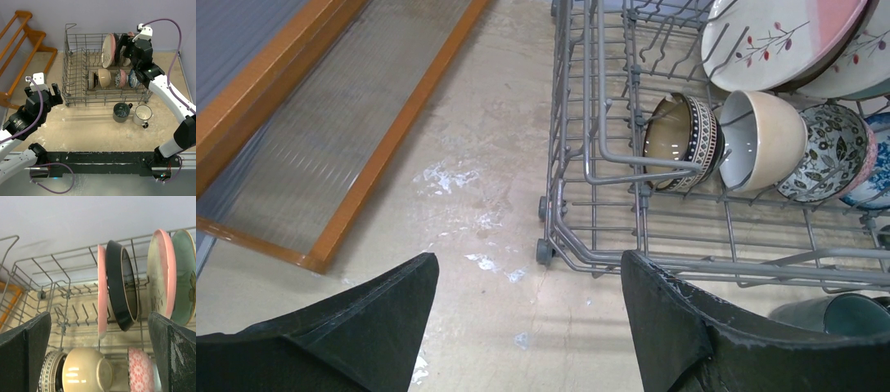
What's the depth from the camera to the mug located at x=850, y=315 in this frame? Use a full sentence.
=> Along the camera's viewing axis, the mug located at x=850, y=315 is 36.4 cm out.
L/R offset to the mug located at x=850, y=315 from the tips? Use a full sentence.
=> With respect to the gripper tips, the lateral displacement of the mug located at x=850, y=315 is 32.4 cm to the right.
